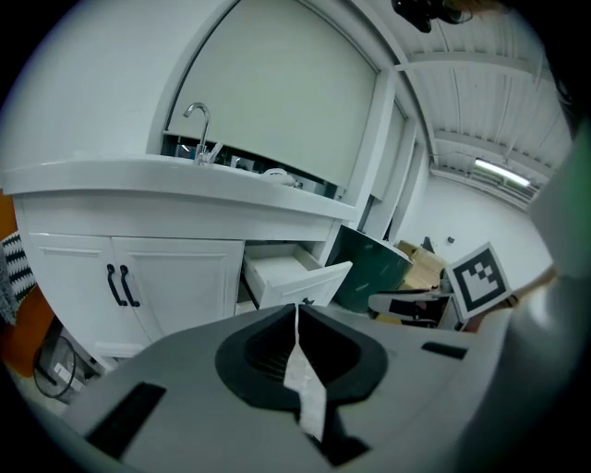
* **distance camera to point (211, 254):** 29.2 cm
* **measured distance point (292, 138) to the drawer at pixel (295, 280):** 102.6 cm
* **camera depth of the drawer at pixel (295, 280):** 27.5 cm
* **farther from lens, point (292, 138) or point (215, 288):** Point (292, 138)
* **point (353, 260) depth estimate:** 89.2 cm
* **farther of point (241, 308) and point (229, 287):** Point (241, 308)
* **point (259, 226) distance from point (353, 260):** 75.7 cm
